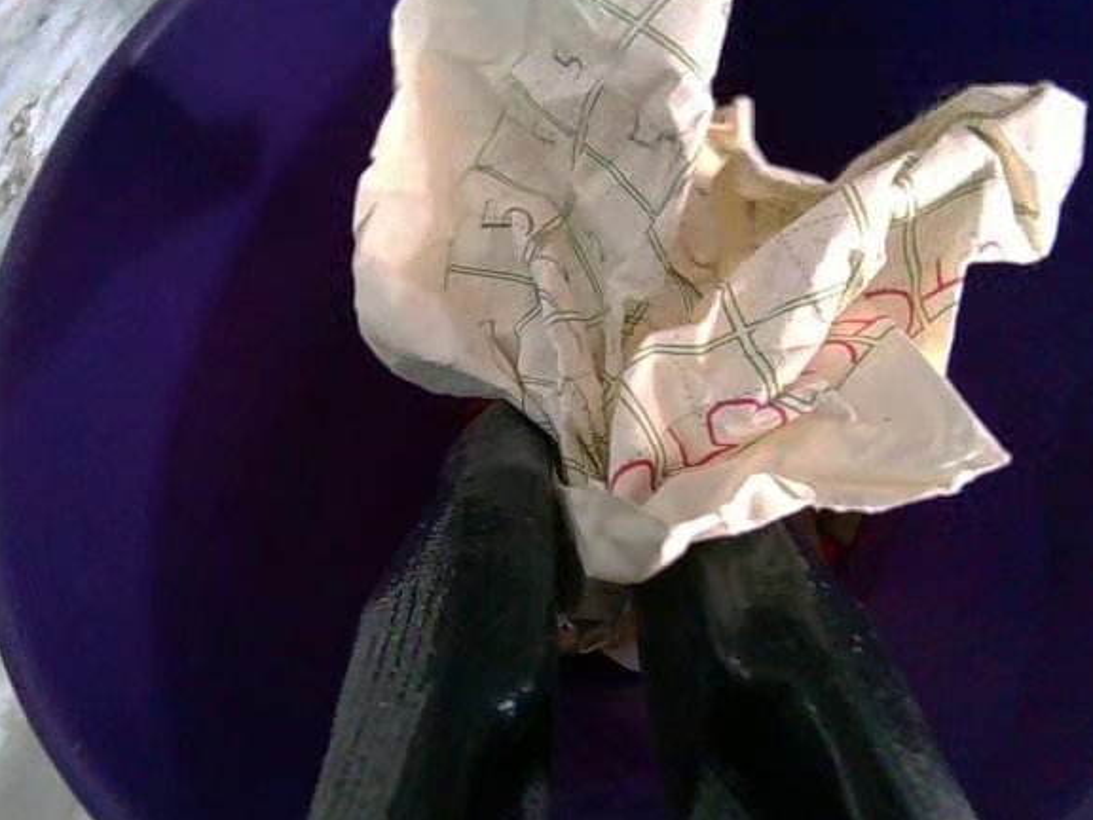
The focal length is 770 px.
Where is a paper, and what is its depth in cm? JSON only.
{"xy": [722, 325], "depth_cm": 7.6}
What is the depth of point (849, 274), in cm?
7.2
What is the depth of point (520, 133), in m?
0.11
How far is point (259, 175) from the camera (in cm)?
24.6
